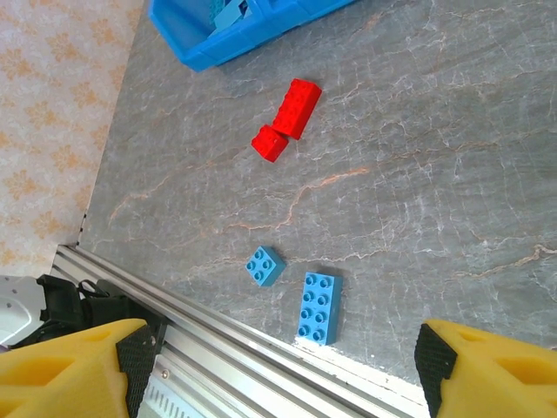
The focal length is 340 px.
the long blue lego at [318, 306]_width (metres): 0.04
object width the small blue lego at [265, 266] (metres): 0.04
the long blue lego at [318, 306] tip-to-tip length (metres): 0.06
